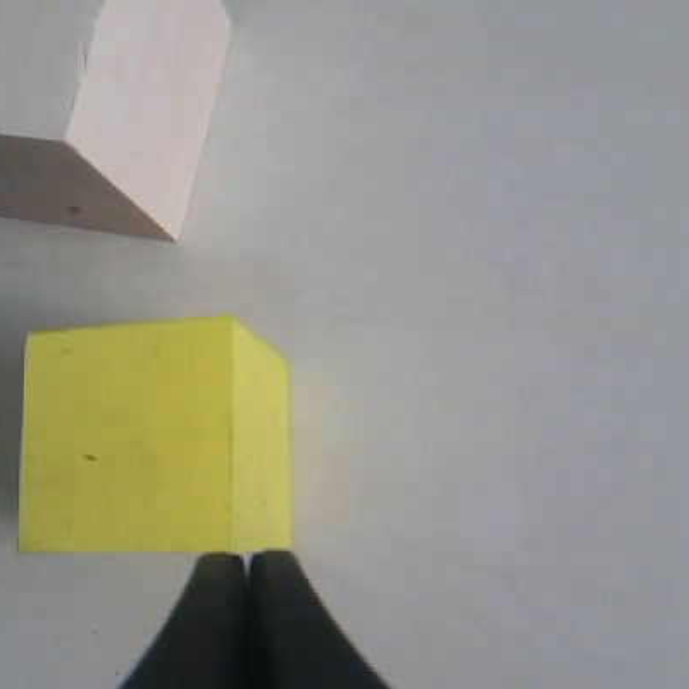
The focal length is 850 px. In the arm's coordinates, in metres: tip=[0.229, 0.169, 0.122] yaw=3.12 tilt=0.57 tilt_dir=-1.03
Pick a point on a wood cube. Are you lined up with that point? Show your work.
Wood cube: at (50, 111)
Where the gripper would land: (385, 547)
Offset right in the picture ≈ -0.075 m
Offset up in the picture ≈ 0.113 m
Picture right, in the arm's axes = (cos(yaw), sin(yaw)) = (cos(3.12), sin(3.12)) = (-1.000, 0.022)
Picture up, in the arm's axes = (-sin(yaw), cos(yaw)) = (-0.022, -1.000)
Move = offset right · picture right + offset up · picture up = -0.075 · (-1.000, 0.022) + 0.113 · (-0.022, -1.000) = (0.073, -0.115) m
New position = tip + move = (0.229, 0.169) + (0.073, -0.115) = (0.302, 0.054) m
Length of the move = √(0.073² + (-0.115)²) = 0.136 m
Lined up (within 0.02 m)? 0.136 ≥ 0.02, so no
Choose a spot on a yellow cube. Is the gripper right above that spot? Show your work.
Yellow cube: at (157, 429)
Where the gripper would land: (385, 547)
Offset right in the picture ≈ -0.050 m
Offset up in the picture ≈ 0.032 m
Picture right, in the arm's axes = (cos(yaw), sin(yaw)) = (cos(3.12), sin(3.12)) = (-1.000, 0.022)
Picture up, in the arm's axes = (-sin(yaw), cos(yaw)) = (-0.022, -1.000)
Move = offset right · picture right + offset up · picture up = -0.050 · (-1.000, 0.022) + 0.032 · (-0.022, -1.000) = (0.049, -0.033) m
New position = tip + move = (0.229, 0.169) + (0.049, -0.033) = (0.278, 0.136) m
Length of the move = √(0.049² + (-0.033)²) = 0.059 m
Lined up (within 0.02 m)? 0.059 ≥ 0.02, so no
